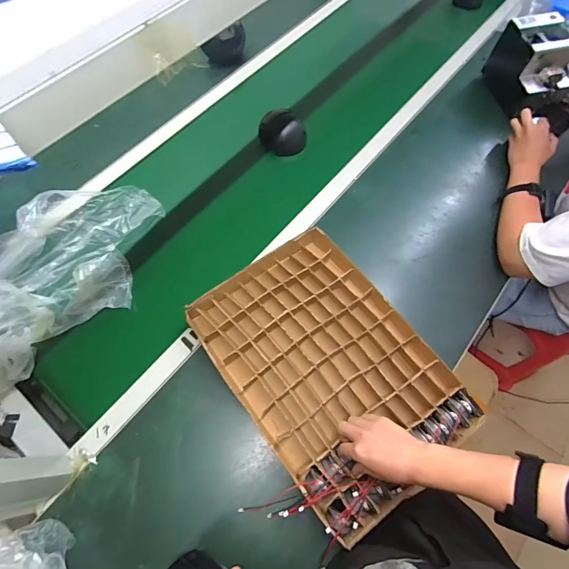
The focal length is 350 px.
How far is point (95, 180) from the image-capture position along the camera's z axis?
86.0cm

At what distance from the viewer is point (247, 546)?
540mm

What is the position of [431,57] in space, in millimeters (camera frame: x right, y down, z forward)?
(504, -776, 1194)

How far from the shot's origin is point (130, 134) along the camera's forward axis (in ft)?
3.315

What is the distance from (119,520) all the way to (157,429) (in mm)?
139

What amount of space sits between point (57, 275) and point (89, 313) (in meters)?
0.129

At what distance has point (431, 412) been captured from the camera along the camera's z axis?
572mm

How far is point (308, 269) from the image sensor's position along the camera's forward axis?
2.212 ft

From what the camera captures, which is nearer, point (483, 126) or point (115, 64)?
point (115, 64)

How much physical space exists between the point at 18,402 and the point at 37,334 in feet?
0.451

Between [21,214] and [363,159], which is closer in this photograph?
[21,214]

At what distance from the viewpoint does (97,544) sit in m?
0.534

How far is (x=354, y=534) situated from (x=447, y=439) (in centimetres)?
20.3

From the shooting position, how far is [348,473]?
1.737 ft

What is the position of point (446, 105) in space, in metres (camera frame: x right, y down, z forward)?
(0.438, -0.484, 0.943)

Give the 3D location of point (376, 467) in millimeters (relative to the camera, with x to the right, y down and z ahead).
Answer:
(121, 241, 460)

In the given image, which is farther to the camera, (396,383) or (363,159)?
(363,159)

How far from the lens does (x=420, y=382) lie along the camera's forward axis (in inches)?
24.51

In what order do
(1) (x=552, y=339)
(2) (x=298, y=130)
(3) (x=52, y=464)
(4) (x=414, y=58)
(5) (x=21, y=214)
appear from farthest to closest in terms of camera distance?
(4) (x=414, y=58)
(1) (x=552, y=339)
(2) (x=298, y=130)
(5) (x=21, y=214)
(3) (x=52, y=464)

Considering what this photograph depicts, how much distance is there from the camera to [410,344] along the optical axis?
2.160 ft

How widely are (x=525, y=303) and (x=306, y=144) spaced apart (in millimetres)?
692

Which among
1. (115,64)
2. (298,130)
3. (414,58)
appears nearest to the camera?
(115,64)

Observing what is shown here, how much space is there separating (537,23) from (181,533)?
4.397ft
